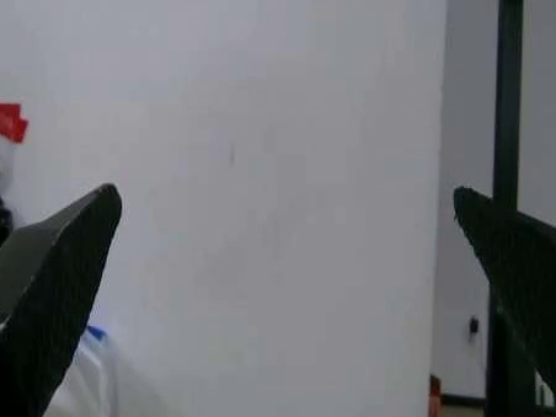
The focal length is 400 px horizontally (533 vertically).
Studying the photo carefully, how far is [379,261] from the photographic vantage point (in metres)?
0.472

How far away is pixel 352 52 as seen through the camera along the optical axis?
0.480 m

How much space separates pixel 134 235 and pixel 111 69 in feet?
0.474

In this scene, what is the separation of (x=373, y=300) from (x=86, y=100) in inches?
14.46

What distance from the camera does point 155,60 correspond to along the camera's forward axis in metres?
0.444

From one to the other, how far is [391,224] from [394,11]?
193 millimetres

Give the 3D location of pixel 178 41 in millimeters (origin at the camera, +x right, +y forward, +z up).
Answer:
(-115, 449, 145)

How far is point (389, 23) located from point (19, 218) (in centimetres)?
45.9

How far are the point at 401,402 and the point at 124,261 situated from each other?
1.090ft

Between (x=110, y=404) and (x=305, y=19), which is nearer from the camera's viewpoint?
(x=110, y=404)

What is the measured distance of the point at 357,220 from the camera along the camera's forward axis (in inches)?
18.53

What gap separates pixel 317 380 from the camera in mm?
454

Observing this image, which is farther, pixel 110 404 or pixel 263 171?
pixel 263 171

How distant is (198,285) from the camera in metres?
0.439

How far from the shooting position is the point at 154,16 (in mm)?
446

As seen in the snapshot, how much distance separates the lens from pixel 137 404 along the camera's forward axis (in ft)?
1.382

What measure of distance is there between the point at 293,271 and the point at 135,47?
263mm

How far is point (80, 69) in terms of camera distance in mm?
431

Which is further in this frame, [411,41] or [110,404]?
[411,41]

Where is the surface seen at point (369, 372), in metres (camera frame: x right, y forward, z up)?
(0.102, 0.464, -0.138)

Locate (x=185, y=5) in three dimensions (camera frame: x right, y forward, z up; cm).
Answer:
(-10.9, 45.2, 17.8)
